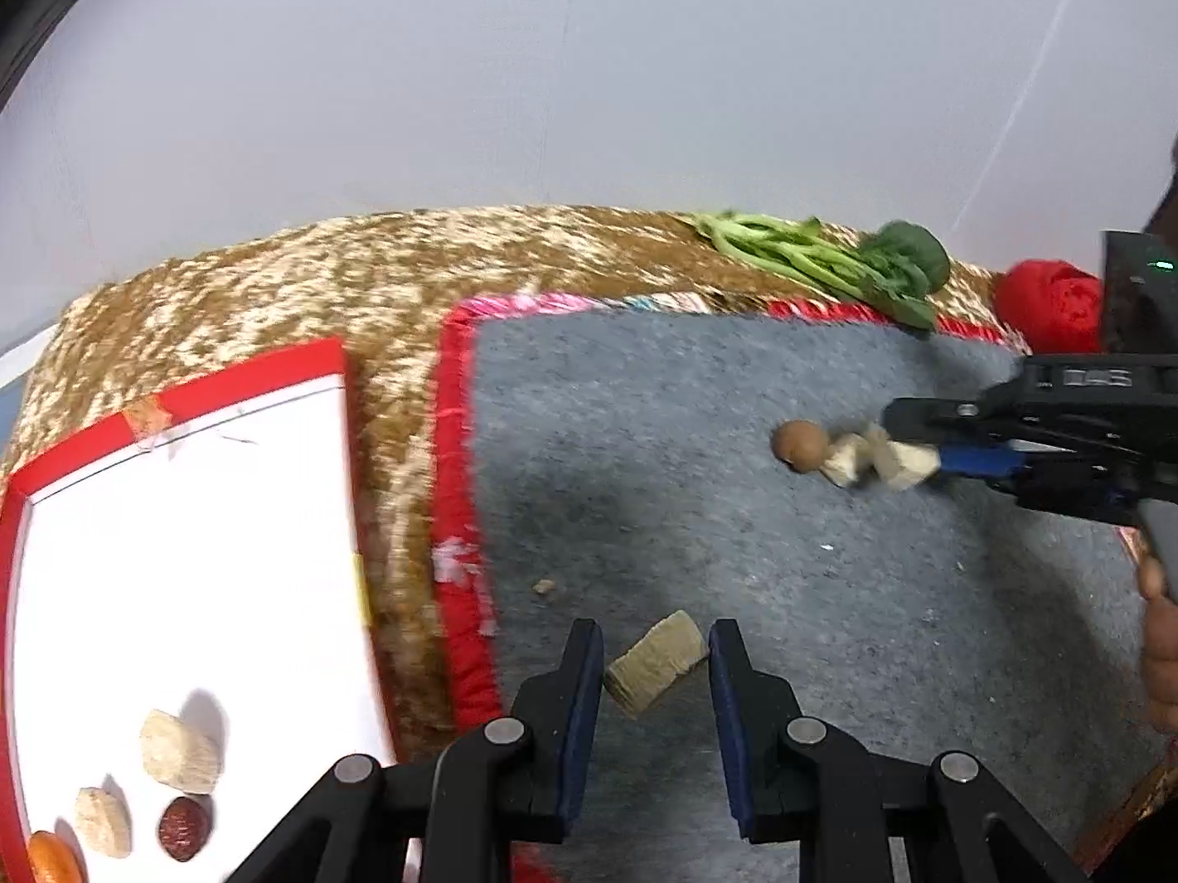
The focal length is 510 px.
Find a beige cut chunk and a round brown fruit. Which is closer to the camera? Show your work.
Beige cut chunk: pixel (657, 664), depth ≈ 11.5 cm
Round brown fruit: pixel (800, 444), depth ≈ 22.8 cm
Comparison: 11.5 < 22.8
Closer to the camera: beige cut chunk
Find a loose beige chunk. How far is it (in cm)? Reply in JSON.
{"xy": [845, 459], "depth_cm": 22.8}
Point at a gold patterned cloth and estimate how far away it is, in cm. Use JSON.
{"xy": [330, 273], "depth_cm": 23.4}
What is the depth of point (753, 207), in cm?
35.6
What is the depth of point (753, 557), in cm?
20.6
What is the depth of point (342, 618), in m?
0.155
